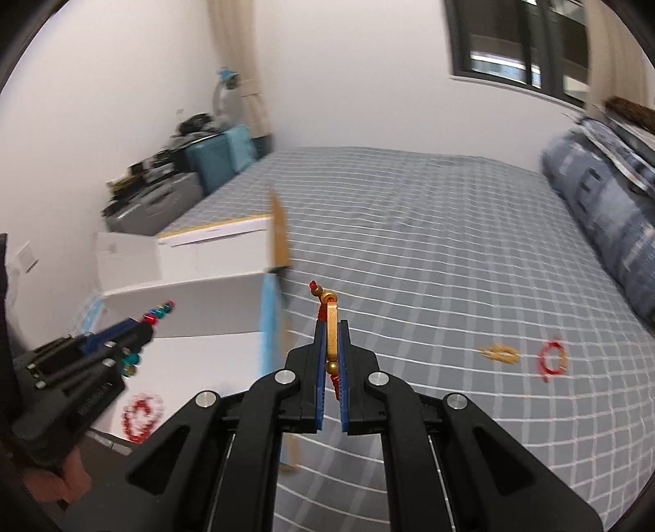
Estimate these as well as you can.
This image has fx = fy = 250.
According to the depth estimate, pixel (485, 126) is 84.2cm from the camera.
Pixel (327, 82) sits 99.5cm from the camera.
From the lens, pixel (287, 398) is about 7.0cm away.
